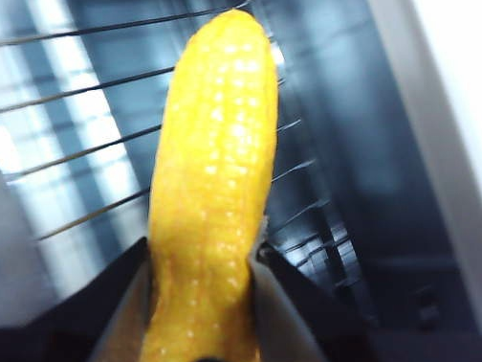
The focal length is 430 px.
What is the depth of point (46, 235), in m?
0.222
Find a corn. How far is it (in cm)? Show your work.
Location: (218, 138)
Endpoints: (150, 200), (263, 207)
Apparent size = √((263 - 150)² + (207 - 200)²) = 113 px
Real size ≈ 3.2 cm
Distance = focal length · real size / apparent size = 430 · 3.2 / 113 = 12.2 cm
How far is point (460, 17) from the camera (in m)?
0.173
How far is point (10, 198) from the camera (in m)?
0.214
